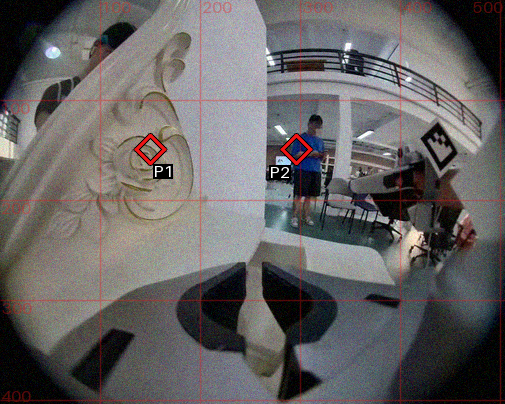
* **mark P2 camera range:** 149 centimeters.
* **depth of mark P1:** 11 centimeters.
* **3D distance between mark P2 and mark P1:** 169 centimeters.
